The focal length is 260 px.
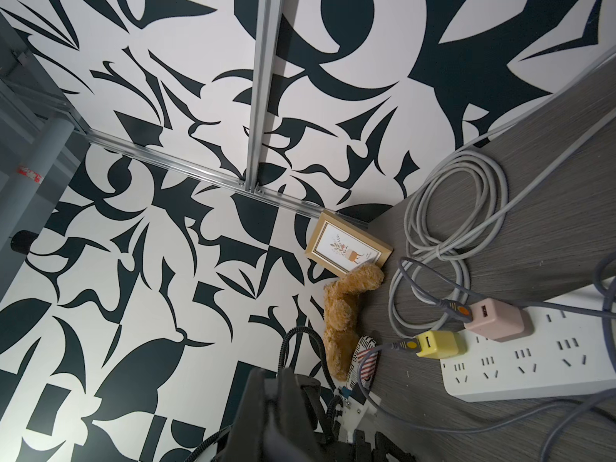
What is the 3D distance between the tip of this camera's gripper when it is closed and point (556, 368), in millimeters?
309

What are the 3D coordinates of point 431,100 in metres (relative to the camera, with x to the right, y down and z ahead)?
(0.201, -0.202, 0.463)

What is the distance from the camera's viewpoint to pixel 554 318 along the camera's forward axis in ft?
0.94

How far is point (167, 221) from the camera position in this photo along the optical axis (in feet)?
2.42

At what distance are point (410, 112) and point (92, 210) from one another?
848 millimetres

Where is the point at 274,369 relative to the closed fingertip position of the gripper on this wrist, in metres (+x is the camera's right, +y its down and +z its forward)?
(-0.085, 0.311, 0.622)

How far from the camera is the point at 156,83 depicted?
0.51 meters

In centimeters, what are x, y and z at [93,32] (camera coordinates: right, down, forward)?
(-39.7, -34.3, 43.2)

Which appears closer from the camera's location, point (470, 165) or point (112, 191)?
point (470, 165)

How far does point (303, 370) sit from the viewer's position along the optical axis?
0.74 m

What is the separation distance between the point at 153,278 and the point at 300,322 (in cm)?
44.4

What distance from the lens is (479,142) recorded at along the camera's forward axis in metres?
0.52

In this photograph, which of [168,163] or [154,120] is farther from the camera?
[168,163]

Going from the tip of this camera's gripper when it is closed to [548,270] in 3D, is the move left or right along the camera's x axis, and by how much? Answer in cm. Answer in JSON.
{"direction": "right", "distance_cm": 28.3}

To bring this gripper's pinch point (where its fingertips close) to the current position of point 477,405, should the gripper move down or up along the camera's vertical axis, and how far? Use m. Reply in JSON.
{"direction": "down", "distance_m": 0.158}

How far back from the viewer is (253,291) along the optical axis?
757mm

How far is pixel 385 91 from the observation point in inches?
18.19

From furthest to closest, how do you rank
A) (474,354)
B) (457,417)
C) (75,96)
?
1. (75,96)
2. (457,417)
3. (474,354)

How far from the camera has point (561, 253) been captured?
1.080ft

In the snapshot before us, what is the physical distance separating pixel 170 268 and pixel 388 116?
2.147 ft

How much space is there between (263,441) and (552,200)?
429 mm

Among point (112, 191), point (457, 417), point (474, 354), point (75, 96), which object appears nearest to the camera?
point (474, 354)

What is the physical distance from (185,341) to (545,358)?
2.302ft

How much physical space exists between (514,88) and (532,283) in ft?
0.87

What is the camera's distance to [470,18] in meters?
0.35

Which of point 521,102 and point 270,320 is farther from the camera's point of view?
point 270,320

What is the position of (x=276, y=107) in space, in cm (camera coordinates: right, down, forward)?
(-6.9, -23.6, 52.8)
